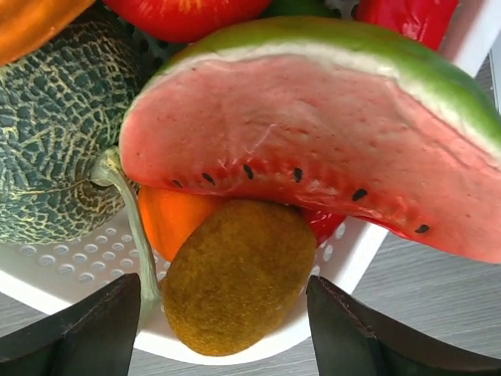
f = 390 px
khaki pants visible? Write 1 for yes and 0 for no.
0
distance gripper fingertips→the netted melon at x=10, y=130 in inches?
3.7 in.
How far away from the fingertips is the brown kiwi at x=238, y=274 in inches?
0.6 in.
